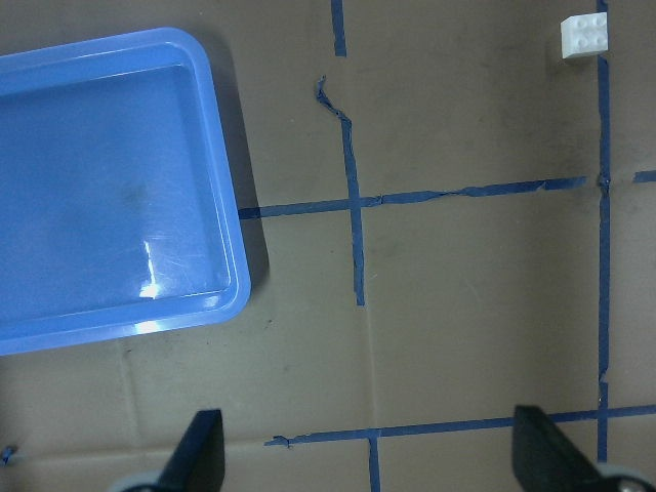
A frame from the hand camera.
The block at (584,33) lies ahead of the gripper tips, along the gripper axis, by 0.275 meters.
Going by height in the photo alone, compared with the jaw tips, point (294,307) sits higher.
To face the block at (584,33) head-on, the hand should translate 0.207 meters to the right and 0.212 meters up.
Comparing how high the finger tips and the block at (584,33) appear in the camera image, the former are lower.
